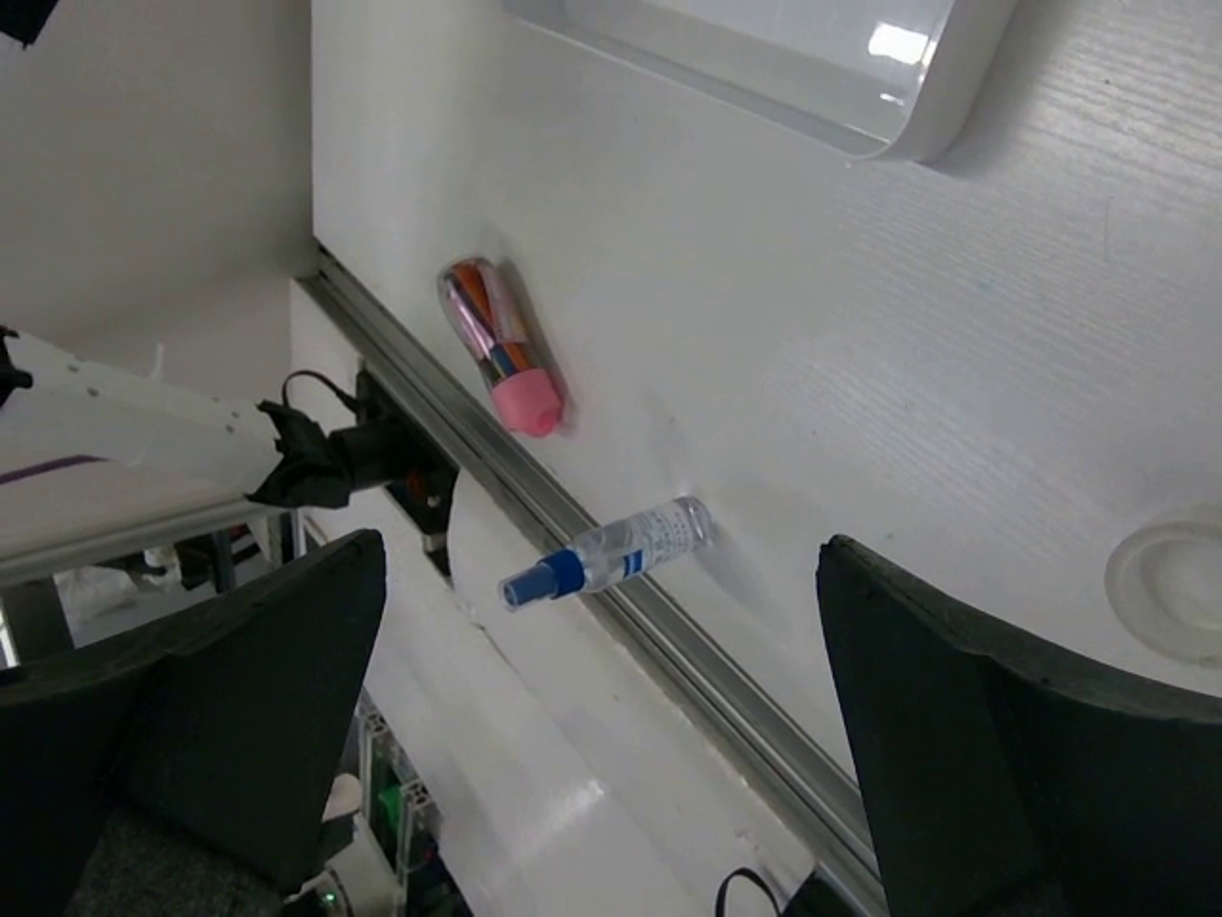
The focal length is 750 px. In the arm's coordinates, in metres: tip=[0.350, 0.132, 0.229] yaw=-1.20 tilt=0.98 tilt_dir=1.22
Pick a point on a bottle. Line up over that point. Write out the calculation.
Bottle: at (617, 553)
Spot straight below the gripper: (1035, 397)
Error right in the image ~ -0.171 m
Error up in the image ~ -0.103 m
Image right, in the arm's axes = (cos(yaw), sin(yaw)) = (cos(-1.20), sin(-1.20)) = (0.362, -0.932)
Image up, in the arm's axes = (-sin(yaw), cos(yaw)) = (0.932, 0.362)
Move = error right * image right + error up * image up = -0.171 * (0.362, -0.932) + (-0.103) * (0.932, 0.362) = (-0.158, 0.122) m
New position = tip + move = (0.350, 0.132) + (-0.158, 0.122) = (0.192, 0.254) m
Distance to move = sqrt((-0.158)**2 + 0.122**2) = 0.200 m
Lined up before the move (within 0.02 m)? 0.200 >= 0.02, so no
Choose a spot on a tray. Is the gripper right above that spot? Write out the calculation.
Tray: at (875, 77)
Spot straight below the gripper: (1035, 397)
Error right in the image ~ -0.077 m
Error up in the image ~ 0.120 m
Image right, in the arm's axes = (cos(yaw), sin(yaw)) = (cos(-1.20), sin(-1.20)) = (0.362, -0.932)
Image up, in the arm's axes = (-sin(yaw), cos(yaw)) = (0.932, 0.362)
Move = error right * image right + error up * image up = -0.077 * (0.362, -0.932) + 0.120 * (0.932, 0.362) = (0.084, 0.115) m
New position = tip + move = (0.350, 0.132) + (0.084, 0.115) = (0.434, 0.247) m
Distance to move = sqrt(0.084**2 + 0.115**2) = 0.142 m
Lined up (within 0.02 m)? 0.142 >= 0.02, so no
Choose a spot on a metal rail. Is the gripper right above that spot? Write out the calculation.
Metal rail: at (812, 793)
Spot straight below the gripper: (1035, 397)
Error right in the image ~ -0.090 m
Error up in the image ~ -0.249 m
Image right, in the arm's axes = (cos(yaw), sin(yaw)) = (cos(-1.20), sin(-1.20)) = (0.362, -0.932)
Image up, in the arm's axes = (-sin(yaw), cos(yaw)) = (0.932, 0.362)
Move = error right * image right + error up * image up = -0.090 * (0.362, -0.932) + (-0.249) * (0.932, 0.362) = (-0.265, -0.006) m
New position = tip + move = (0.350, 0.132) + (-0.265, -0.006) = (0.085, 0.126) m
Distance to move = sqrt((-0.265)**2 + (-0.006)**2) = 0.265 m
Lined up (within 0.02 m)? 0.265 >= 0.02, so no
